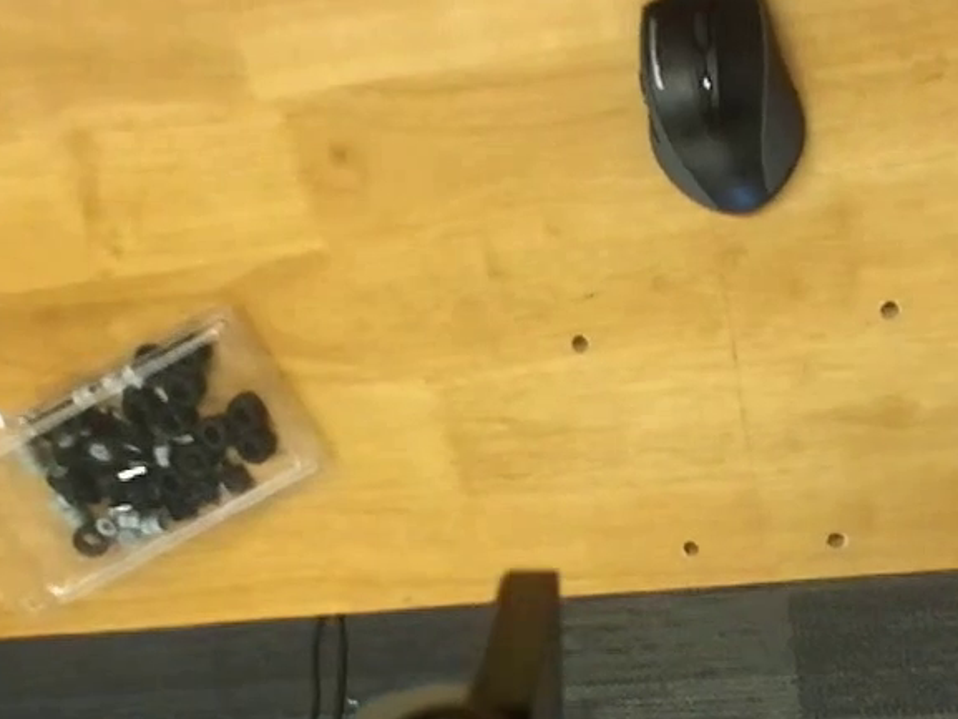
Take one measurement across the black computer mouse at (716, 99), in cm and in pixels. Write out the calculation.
Physical span ~ 6.6 cm
Edge pixels: (649, 122), (789, 75)
Apparent span = sqrt((789 - 649)**2 + (122 - 75)**2) = 148 px
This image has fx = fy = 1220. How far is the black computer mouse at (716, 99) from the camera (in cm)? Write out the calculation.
Distance from the camera = focal length * physical span / apparent span = 1220 * 6.6 / 148 = 54.4 cm
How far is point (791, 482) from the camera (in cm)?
66.0
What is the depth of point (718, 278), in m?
0.614
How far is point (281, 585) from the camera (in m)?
0.743
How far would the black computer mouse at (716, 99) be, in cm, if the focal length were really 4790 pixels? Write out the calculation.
Distance from the camera = focal length * physical span / apparent span = 4790 * 6.6 / 148 = 213.6 cm
